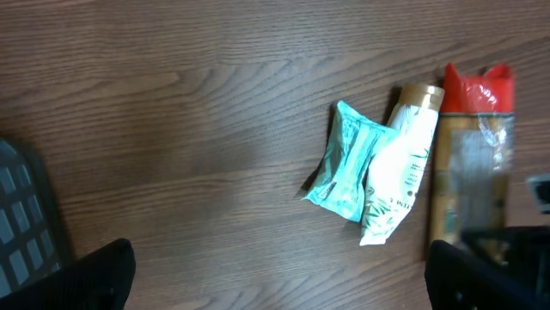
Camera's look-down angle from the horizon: 78°
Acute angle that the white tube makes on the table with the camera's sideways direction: 78°
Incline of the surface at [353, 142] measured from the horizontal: 12°
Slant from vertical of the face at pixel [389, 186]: 85°
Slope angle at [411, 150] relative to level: 26°
